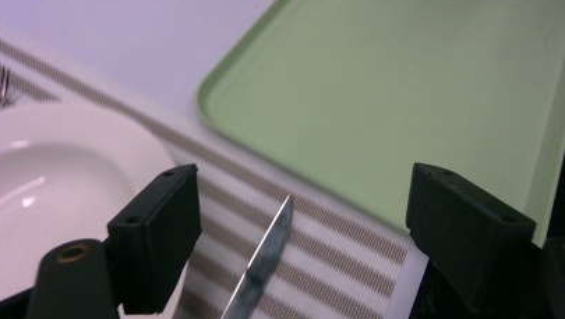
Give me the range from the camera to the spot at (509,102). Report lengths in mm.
259 mm
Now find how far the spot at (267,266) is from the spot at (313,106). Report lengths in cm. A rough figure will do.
14 cm
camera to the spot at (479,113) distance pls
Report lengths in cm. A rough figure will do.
25 cm
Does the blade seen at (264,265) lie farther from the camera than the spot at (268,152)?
no
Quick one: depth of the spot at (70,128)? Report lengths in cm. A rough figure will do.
22 cm
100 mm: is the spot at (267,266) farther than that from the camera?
yes
